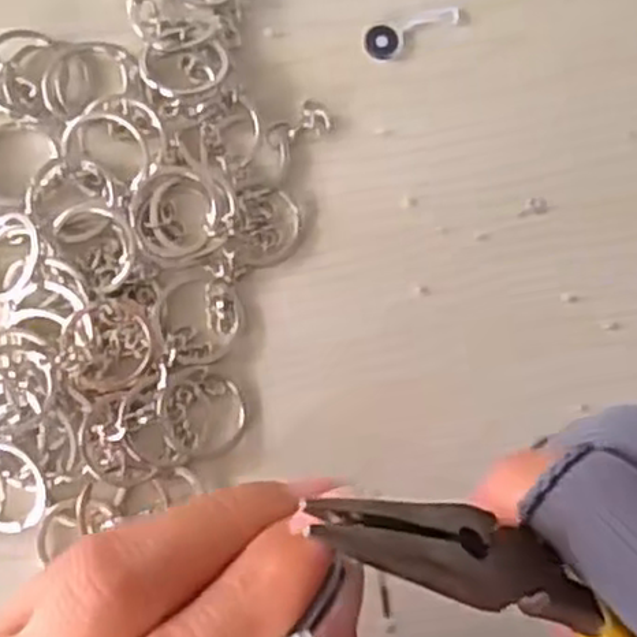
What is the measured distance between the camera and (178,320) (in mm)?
249

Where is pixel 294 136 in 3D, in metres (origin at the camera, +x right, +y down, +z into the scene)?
(-0.007, -0.051, 0.257)

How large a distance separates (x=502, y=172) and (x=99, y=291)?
11.7cm

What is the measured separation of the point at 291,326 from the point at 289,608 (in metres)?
0.12

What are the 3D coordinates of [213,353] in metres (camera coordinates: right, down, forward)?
(-0.029, 0.009, 0.249)

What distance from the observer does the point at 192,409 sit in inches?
9.69

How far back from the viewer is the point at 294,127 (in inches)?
10.13

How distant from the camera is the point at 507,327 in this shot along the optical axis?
255mm

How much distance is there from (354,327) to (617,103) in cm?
9.9

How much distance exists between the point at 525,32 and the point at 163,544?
18.7cm

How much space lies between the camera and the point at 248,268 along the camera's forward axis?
9.92 inches

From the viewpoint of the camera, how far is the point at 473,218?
0.852 feet

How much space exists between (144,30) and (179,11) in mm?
12

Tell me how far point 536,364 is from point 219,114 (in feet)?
0.36

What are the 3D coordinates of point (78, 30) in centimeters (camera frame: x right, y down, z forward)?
(-6.8, -8.2, 25.6)

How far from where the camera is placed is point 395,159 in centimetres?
26.1

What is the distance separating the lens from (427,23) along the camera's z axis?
10.44 inches

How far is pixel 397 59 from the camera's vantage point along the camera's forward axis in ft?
0.86
